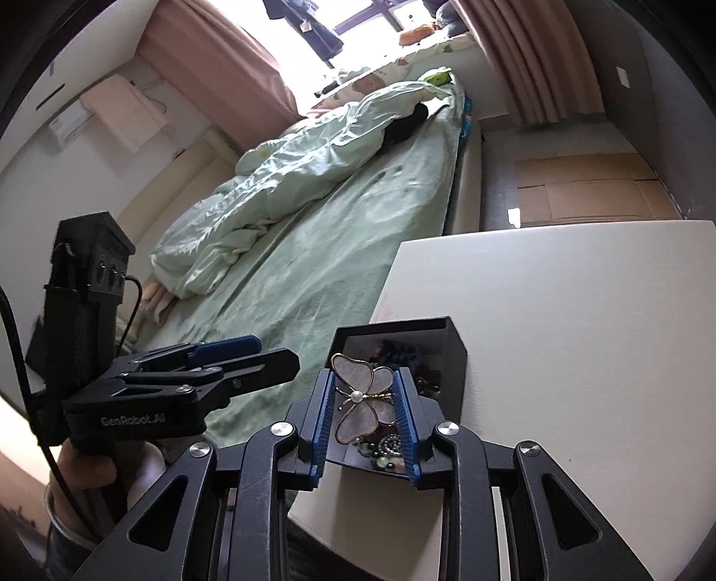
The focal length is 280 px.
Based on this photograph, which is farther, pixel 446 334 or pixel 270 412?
pixel 270 412

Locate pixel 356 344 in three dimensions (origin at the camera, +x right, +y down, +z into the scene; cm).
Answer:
(-0.4, 3.3, 24.6)

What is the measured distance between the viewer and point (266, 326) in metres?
0.437

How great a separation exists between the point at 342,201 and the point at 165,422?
57.0 centimetres

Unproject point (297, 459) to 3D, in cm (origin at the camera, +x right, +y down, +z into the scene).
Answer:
(-1.9, 4.4, 7.0)

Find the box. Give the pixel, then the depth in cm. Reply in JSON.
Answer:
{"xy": [448, 340], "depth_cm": 17.8}

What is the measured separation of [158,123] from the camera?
1.403 m

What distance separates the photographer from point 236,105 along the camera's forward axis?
4.990ft

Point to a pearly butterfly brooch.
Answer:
(358, 402)

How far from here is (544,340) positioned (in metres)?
0.188

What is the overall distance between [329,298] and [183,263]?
981 mm

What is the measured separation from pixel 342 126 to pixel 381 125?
52.8 cm

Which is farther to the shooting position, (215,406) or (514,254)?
(514,254)

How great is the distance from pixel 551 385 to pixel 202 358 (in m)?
0.264

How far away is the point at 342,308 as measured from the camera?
36.0 cm

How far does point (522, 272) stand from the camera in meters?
0.234

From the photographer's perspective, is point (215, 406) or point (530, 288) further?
point (530, 288)

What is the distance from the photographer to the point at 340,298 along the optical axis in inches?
14.65

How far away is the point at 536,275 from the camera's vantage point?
22.3cm
